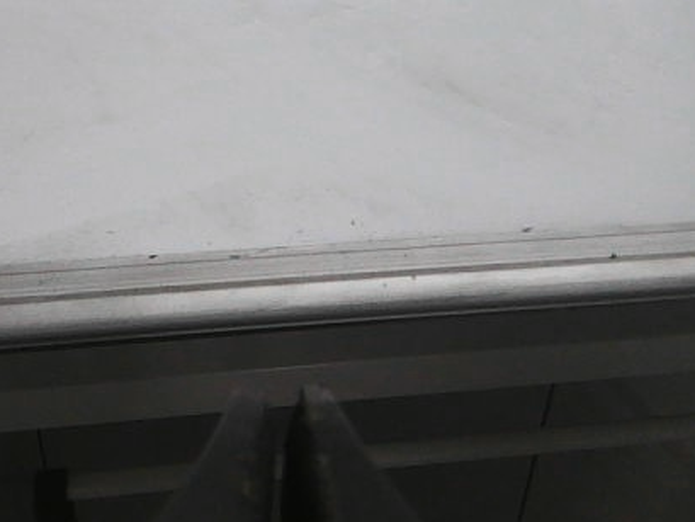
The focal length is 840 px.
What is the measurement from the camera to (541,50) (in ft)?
0.85

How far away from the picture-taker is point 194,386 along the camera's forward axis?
0.846 ft

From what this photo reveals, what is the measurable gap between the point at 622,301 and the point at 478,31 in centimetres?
9.2

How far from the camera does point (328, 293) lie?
0.23 meters

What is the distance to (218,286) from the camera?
9.00 inches

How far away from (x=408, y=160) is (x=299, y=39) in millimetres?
48

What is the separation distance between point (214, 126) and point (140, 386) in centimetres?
8.2

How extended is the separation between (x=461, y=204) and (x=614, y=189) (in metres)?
0.05

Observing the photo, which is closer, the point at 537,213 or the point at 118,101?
the point at 118,101

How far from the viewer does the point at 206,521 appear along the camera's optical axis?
0.261 feet

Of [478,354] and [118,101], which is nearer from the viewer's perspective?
[118,101]

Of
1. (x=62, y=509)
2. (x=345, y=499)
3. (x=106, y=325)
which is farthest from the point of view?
(x=62, y=509)

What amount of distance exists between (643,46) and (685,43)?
0.01m

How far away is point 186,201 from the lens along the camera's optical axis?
0.771 feet

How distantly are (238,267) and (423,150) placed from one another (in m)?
0.07

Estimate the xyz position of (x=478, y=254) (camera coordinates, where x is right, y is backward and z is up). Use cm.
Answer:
(3.8, -24.7, 0.2)

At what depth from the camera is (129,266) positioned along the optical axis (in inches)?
9.07

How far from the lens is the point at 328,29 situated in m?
0.25

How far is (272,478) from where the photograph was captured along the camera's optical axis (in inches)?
3.60

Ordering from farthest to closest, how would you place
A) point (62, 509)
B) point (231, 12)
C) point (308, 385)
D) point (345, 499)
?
point (62, 509) > point (308, 385) > point (231, 12) > point (345, 499)

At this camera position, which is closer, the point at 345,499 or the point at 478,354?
the point at 345,499

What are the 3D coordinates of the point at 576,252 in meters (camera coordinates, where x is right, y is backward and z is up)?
(0.067, -0.252, 0.003)

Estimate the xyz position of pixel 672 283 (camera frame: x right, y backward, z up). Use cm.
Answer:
(9.5, -25.6, -0.6)
